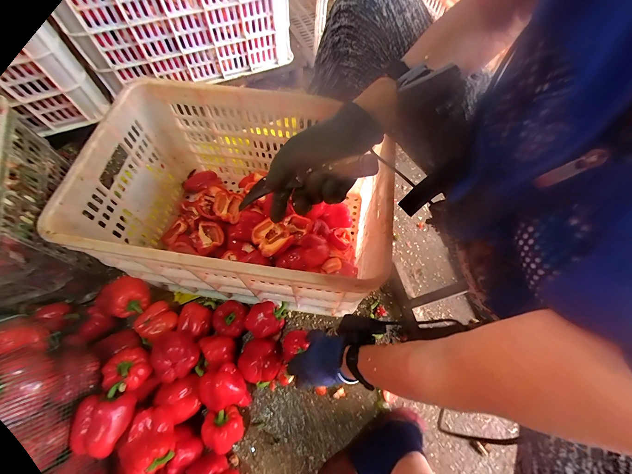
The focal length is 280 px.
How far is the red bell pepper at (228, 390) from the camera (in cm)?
53.3
